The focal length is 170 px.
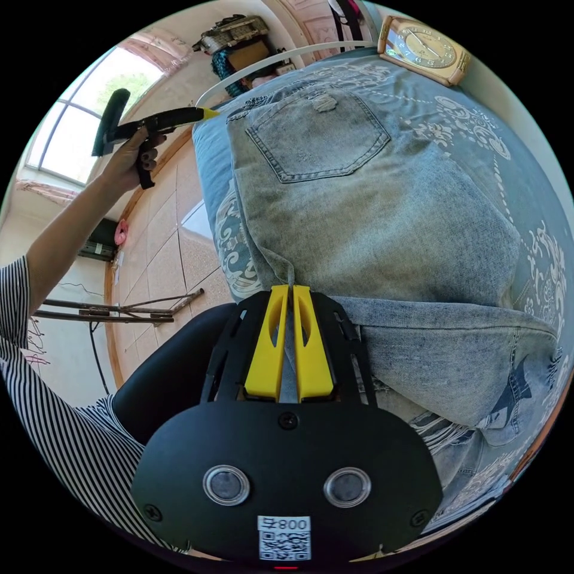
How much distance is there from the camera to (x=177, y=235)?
1.282 m

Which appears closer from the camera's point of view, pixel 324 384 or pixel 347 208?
pixel 324 384

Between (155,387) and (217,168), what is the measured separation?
0.458 metres

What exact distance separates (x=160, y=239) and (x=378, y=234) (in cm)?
197.6

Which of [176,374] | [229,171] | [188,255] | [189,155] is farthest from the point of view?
[189,155]

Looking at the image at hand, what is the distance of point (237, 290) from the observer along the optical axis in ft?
0.788

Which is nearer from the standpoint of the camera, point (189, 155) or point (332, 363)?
point (332, 363)

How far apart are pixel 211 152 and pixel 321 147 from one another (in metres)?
0.338

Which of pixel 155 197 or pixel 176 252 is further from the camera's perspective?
pixel 155 197

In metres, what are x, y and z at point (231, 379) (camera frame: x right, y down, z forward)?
(-0.024, 0.036, 0.061)

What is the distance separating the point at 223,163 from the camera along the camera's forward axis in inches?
11.73

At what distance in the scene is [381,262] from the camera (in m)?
0.158

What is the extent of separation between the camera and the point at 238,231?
0.833ft

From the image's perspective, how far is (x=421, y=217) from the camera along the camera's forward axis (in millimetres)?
139

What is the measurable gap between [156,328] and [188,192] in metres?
1.357

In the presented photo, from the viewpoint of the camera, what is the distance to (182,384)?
202mm

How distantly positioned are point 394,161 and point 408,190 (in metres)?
0.055

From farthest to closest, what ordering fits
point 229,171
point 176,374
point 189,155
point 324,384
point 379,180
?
point 189,155 > point 229,171 > point 176,374 > point 379,180 > point 324,384

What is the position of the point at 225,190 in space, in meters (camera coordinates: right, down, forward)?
(-0.127, -0.199, 0.282)

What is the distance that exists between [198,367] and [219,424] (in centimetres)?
22.0

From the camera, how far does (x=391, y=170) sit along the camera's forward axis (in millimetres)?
161

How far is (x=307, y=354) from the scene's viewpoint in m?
0.074

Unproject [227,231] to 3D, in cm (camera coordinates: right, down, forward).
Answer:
(-10.8, -10.4, 26.7)
